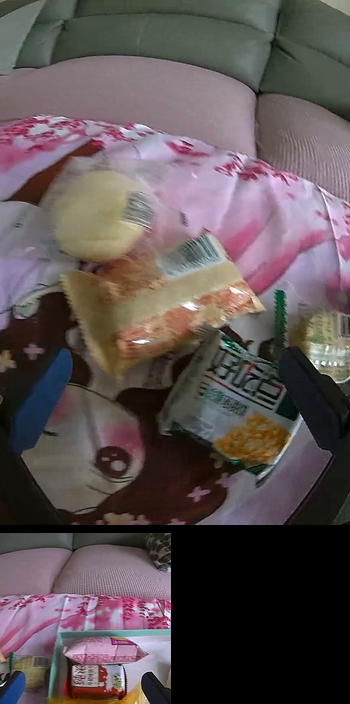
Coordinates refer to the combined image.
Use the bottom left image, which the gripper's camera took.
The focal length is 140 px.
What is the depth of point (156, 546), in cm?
42.4
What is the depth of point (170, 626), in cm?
24.6
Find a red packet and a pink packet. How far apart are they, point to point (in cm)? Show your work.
Red packet: at (98, 680), depth ≈ 15.4 cm
Pink packet: at (102, 651), depth ≈ 16.3 cm
Difference across the image ≈ 3.4 cm
Depth difference = 16.3 - 15.4 = 0.9 cm
Distance = sqrt(difference across the image^2 + depth difference^2) = sqrt(3.4^2 + 0.9^2) = 3.5 cm
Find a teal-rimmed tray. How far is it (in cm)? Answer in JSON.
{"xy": [55, 675], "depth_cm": 16.5}
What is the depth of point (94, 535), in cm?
68.7
